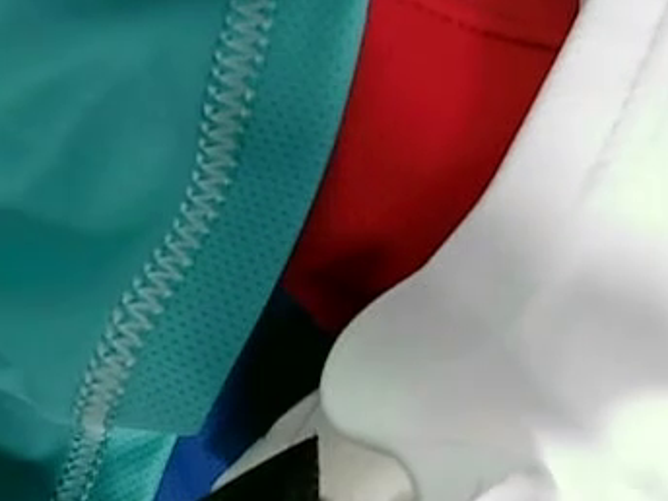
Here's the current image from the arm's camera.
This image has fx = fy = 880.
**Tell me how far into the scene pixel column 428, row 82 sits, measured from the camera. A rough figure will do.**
About 12 cm.

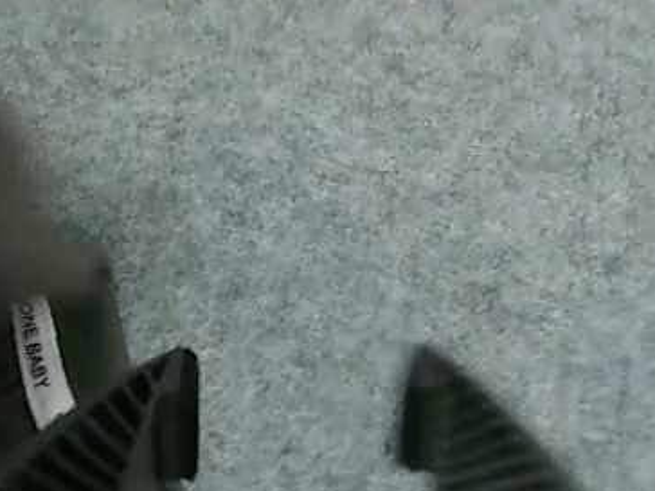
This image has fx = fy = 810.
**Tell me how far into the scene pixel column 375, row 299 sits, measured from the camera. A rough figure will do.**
About 25 cm.

